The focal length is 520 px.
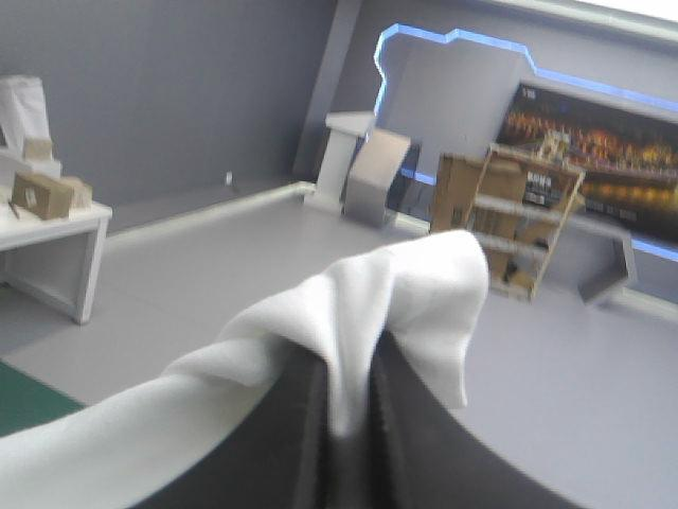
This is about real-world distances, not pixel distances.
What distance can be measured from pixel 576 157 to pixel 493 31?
1522mm

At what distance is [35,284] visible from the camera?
262.0 centimetres

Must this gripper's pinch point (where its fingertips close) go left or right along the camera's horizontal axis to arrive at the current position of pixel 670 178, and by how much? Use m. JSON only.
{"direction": "right", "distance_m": 2.930}

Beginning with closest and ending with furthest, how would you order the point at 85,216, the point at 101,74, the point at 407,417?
the point at 407,417
the point at 85,216
the point at 101,74

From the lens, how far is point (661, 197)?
4.703 meters

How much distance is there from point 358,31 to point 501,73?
174.5 cm

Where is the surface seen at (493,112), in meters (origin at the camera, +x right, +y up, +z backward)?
(1.590, 1.197, -5.379)

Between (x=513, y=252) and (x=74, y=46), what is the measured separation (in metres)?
3.823

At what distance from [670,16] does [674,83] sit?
561mm

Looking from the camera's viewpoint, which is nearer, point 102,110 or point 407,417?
point 407,417

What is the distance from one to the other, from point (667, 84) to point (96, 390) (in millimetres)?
4982

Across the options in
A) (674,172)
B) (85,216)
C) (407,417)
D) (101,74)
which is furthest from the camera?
(674,172)

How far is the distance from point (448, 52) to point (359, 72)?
41.92 inches

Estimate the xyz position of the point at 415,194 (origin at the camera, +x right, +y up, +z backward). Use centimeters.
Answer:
(85.9, 38.9, -574.8)

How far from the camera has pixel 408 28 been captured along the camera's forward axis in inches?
226.72

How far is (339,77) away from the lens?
6213 millimetres

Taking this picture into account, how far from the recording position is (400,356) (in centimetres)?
10.3

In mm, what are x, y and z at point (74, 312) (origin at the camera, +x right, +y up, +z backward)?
(-1257, -394, -2524)

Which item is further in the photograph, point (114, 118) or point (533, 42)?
point (533, 42)

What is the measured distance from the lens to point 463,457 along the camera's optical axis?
0.231 feet

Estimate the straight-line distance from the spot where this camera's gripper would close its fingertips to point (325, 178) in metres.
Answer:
5.544

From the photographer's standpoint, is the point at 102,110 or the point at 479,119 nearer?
the point at 102,110

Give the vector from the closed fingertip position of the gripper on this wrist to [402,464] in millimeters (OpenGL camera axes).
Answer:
(7, 2, 54)

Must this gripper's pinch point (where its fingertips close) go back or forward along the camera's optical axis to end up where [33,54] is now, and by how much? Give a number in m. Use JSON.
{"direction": "forward", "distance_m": 2.463}

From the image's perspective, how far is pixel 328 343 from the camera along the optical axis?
103 millimetres

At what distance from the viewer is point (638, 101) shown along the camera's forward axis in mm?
4734

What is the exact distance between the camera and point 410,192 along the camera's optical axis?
5776 millimetres
